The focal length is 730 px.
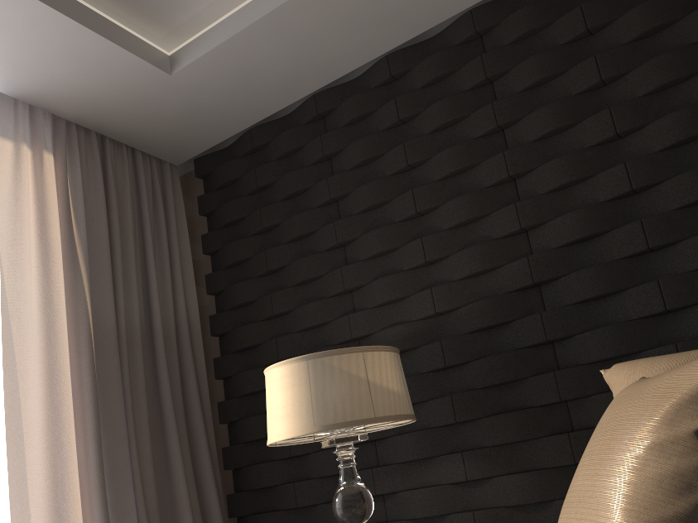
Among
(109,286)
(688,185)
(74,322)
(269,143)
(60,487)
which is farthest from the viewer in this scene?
(269,143)

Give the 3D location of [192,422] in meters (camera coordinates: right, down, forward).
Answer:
(-0.68, 0.70, 3.25)

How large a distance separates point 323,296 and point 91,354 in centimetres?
91

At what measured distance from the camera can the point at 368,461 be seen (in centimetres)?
281

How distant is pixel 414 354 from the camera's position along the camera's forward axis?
274 cm

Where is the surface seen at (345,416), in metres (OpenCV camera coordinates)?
(-0.01, 0.44, 2.06)

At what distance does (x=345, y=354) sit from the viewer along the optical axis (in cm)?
213

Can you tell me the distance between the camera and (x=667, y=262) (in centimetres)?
221

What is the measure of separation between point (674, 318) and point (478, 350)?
0.68 metres

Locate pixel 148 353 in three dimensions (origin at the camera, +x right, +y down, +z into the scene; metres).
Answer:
(-0.87, 0.40, 3.24)

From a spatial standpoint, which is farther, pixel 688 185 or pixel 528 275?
pixel 528 275

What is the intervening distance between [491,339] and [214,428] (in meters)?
1.51

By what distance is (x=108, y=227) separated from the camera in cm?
314

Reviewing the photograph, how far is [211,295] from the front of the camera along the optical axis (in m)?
3.57

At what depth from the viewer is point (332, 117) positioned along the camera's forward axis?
3.16 m

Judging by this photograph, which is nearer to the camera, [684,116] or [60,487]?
[684,116]

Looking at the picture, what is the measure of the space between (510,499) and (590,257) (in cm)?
85

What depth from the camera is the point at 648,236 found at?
2217 mm

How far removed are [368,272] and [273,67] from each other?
916mm

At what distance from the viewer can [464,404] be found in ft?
8.36

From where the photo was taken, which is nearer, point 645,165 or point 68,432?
point 645,165

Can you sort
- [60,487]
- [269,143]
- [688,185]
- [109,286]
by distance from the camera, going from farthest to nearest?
[269,143] > [109,286] > [60,487] > [688,185]

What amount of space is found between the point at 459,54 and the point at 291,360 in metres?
1.39
